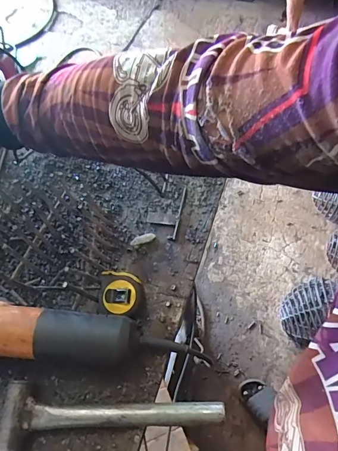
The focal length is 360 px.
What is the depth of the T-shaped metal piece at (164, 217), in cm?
52.3
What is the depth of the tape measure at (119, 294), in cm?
45.8
